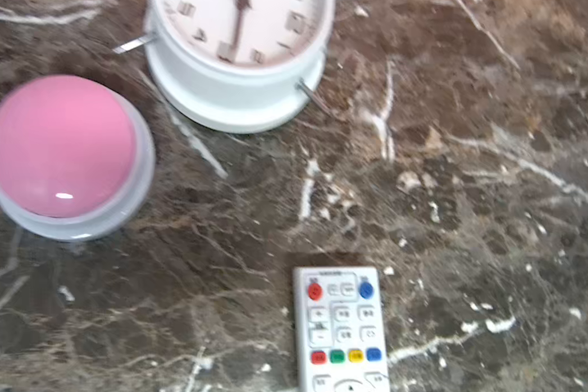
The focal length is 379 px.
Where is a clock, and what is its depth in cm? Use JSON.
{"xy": [241, 7], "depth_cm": 21.2}
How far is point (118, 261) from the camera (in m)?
0.22
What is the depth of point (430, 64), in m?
0.28
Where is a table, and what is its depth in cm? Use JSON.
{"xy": [570, 254], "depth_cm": 26.1}
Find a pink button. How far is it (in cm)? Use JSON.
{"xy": [60, 145], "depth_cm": 19.1}
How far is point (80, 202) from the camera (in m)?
0.19
